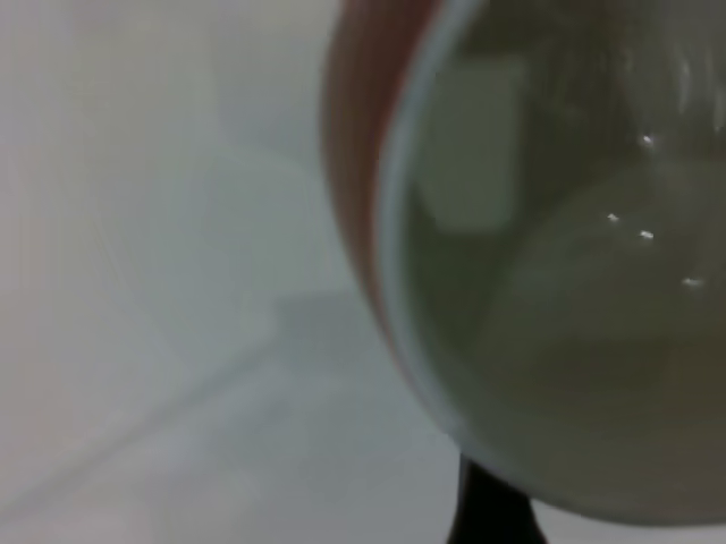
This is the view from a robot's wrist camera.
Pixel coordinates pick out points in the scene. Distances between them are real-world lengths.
The straight-line distance between point x=354, y=246 and point x=208, y=478 is 0.083 metres.
The distance from the camera to point x=354, y=246 is 0.172 metres.
Between point x=208, y=478 and point x=312, y=198, the one closer to the camera is point x=312, y=198.
In terms of distance to the camera, between point x=148, y=502 and point x=133, y=119 the larger belongs to point x=148, y=502.
The distance from the camera to point x=239, y=167 is 0.164 metres.
In camera coordinates, point x=386, y=360 has a depth of 0.187 metres.
Measured point to point, point x=239, y=167 and point x=312, y=198 are 0.019 metres apart.
